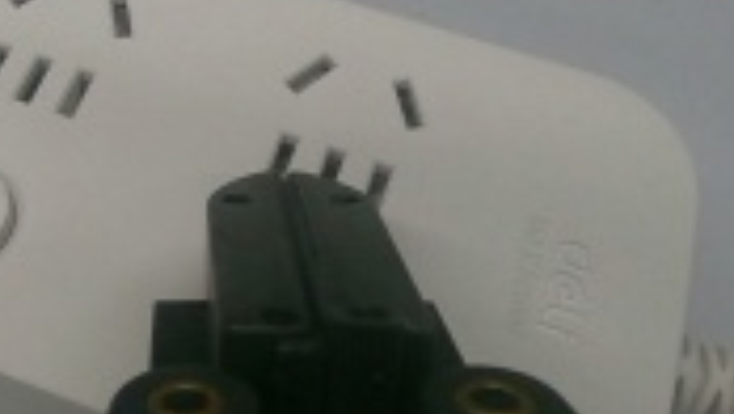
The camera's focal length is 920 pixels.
pixel (250,331) vs pixel (94,259) nearer camera: pixel (250,331)
est. distance pixel (466,285) to pixel (14,369): 5.6 centimetres
lens-to-pixel (175,124) distance: 12.2 centimetres
measured depth of pixel (27,302): 10.7 centimetres
camera depth of pixel (466,285): 11.8 centimetres
depth reading for pixel (14,369): 10.3 centimetres
distance between pixel (175,124) and pixel (250,331): 5.5 centimetres
pixel (512,230) camera distance: 12.3 centimetres
